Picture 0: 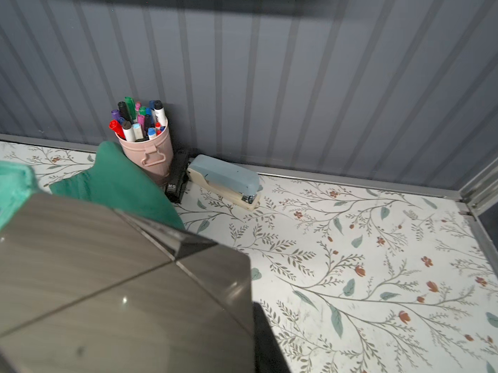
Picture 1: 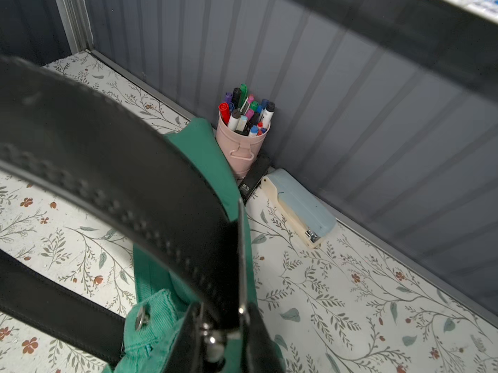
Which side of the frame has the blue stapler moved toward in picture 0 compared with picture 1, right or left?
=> Left
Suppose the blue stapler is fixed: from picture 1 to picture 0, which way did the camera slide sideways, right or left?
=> Right
